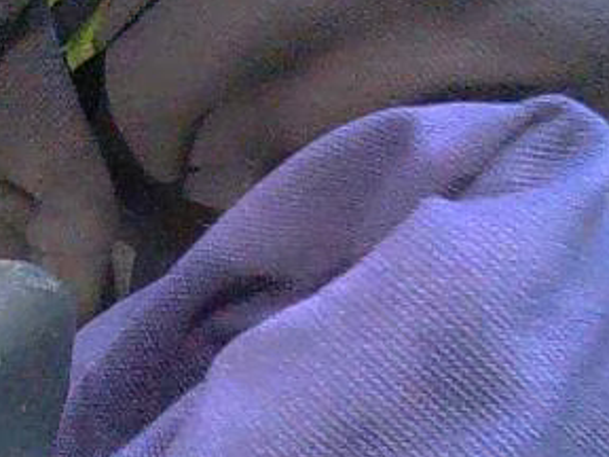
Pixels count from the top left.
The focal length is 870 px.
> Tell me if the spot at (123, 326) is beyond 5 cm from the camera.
yes
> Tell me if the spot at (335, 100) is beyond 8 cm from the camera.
yes
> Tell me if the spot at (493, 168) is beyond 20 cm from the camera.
no
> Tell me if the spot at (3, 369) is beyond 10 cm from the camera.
no
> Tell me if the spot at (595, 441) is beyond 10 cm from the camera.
no
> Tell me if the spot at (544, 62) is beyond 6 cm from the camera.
yes
